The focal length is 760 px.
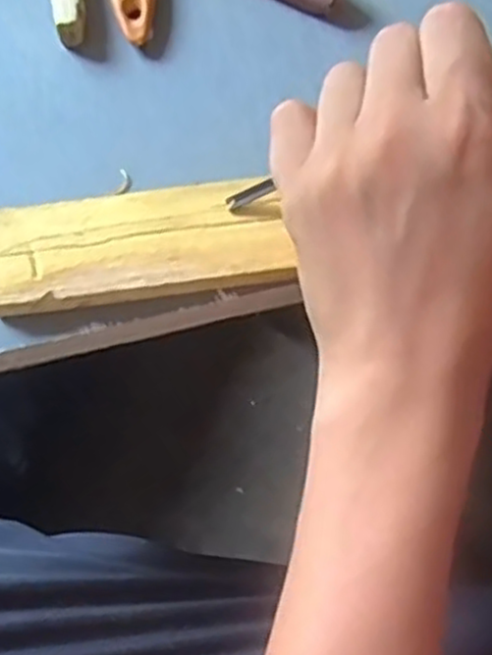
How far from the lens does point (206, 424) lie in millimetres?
523

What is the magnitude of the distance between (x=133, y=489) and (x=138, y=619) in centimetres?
18.0

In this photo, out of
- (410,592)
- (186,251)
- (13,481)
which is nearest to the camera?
(410,592)

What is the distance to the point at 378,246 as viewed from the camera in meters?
0.248

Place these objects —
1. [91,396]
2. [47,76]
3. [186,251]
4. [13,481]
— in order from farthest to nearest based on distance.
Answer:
1. [91,396]
2. [13,481]
3. [47,76]
4. [186,251]

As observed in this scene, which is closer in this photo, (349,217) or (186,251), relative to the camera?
(349,217)

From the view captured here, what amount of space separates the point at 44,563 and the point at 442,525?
8.15 inches

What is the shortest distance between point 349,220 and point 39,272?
118 millimetres

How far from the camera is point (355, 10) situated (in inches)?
14.01

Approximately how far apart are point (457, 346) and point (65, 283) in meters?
0.143

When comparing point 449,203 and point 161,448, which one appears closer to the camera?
point 449,203

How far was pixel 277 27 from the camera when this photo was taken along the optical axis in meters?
0.350

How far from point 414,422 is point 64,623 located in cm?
18.7

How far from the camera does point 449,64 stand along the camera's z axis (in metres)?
0.251

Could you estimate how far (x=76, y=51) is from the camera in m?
0.346

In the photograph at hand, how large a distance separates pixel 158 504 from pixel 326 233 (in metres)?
0.303

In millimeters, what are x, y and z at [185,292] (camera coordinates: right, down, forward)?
(-23, -13, 290)

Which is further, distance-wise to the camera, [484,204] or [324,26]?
[324,26]

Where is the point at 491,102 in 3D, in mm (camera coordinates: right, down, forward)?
(78, -71, 247)

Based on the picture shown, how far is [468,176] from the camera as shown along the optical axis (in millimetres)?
242

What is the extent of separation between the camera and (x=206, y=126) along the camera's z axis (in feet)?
1.080

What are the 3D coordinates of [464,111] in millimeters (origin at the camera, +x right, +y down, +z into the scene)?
(68, -67, 243)

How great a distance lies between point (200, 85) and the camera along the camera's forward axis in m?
0.340
